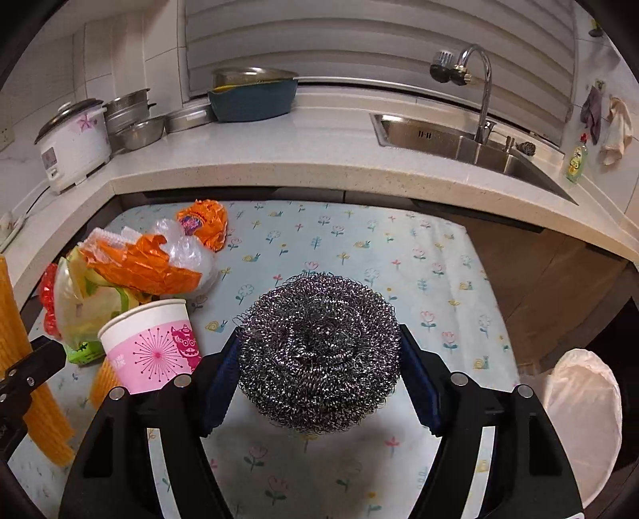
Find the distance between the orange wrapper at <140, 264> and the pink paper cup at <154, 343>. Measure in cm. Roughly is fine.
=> 6
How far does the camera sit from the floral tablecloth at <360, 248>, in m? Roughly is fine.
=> 0.30
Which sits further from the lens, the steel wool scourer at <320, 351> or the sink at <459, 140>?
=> sink
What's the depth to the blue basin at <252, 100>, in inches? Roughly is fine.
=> 21
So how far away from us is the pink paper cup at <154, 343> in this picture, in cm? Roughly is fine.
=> 15
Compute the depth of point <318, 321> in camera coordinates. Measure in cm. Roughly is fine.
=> 10
